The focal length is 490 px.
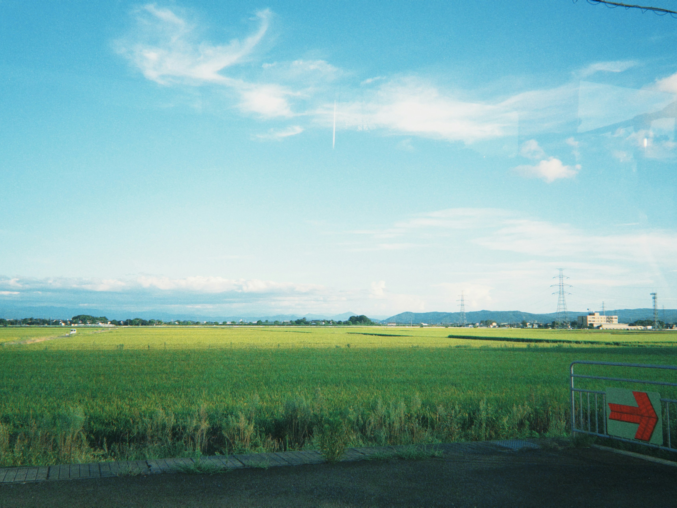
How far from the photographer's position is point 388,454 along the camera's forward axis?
20.6 ft

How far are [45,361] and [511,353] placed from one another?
3198 cm

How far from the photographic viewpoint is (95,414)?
11.7 metres

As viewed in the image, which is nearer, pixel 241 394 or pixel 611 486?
pixel 611 486

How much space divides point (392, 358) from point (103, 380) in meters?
18.7

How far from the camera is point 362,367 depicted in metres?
26.2

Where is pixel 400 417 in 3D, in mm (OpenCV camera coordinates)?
(1270, 3340, 9898)

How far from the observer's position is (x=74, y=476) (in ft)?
17.0

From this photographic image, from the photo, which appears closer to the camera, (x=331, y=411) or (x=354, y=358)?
(x=331, y=411)

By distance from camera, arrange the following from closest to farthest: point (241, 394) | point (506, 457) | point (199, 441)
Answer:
1. point (506, 457)
2. point (199, 441)
3. point (241, 394)

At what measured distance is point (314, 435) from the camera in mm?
9333

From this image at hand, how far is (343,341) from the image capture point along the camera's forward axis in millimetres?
61806

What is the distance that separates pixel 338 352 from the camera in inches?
1544

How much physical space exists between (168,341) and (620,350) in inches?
1836

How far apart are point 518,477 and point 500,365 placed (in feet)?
78.6

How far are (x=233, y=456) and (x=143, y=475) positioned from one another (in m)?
1.23

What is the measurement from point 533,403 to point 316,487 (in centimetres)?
915

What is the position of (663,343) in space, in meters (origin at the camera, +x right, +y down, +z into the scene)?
(36.30, 10.00, 54.33)

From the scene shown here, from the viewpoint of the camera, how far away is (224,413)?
11.7 meters

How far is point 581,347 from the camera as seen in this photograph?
46558mm

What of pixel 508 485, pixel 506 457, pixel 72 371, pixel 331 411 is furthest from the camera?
pixel 72 371

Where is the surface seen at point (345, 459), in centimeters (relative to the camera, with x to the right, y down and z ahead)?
(9, 257, 607)

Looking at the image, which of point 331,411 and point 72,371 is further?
point 72,371
